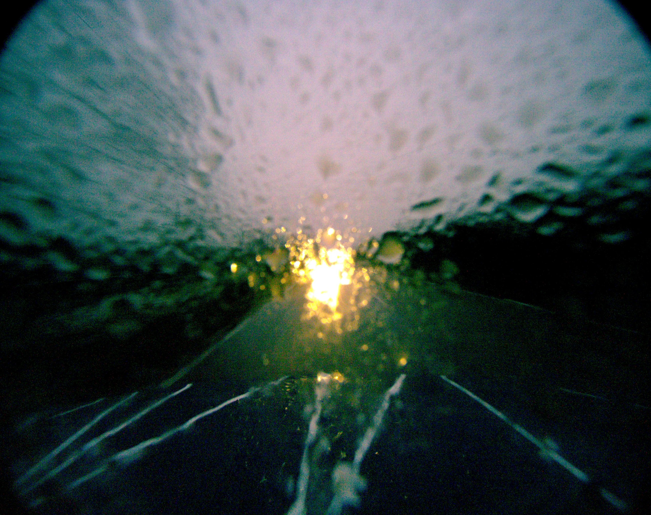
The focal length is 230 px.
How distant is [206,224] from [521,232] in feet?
59.5

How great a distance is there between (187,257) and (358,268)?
21.8 metres

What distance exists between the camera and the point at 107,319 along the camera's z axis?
14446 mm

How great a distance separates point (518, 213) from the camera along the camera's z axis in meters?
13.4

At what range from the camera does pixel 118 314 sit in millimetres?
15778

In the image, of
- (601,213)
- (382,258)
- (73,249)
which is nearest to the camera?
(601,213)

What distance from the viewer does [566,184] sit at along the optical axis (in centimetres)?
1031

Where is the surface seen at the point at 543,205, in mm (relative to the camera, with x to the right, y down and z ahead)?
(11373, -2865, 12002)

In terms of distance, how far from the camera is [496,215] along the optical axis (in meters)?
14.5

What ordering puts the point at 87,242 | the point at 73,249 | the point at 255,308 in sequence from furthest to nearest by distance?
1. the point at 73,249
2. the point at 87,242
3. the point at 255,308

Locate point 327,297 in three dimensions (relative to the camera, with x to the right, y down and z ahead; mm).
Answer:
(28, 1602, 9739)

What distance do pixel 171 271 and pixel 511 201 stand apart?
36.3 metres

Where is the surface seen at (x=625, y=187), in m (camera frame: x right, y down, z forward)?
(11.19, -2.69, 8.56)

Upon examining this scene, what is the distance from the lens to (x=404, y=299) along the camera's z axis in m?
8.91

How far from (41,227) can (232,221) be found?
8.43 meters

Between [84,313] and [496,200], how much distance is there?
29.3 metres

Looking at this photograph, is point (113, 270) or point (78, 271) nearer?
point (78, 271)

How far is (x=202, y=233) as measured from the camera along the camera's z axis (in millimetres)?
13667

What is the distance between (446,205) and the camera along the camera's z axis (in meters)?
22.2

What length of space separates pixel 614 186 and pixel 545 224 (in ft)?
11.0

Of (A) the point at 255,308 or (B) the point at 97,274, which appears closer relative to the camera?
(A) the point at 255,308

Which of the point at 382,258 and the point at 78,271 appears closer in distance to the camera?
the point at 78,271

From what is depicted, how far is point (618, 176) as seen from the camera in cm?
883
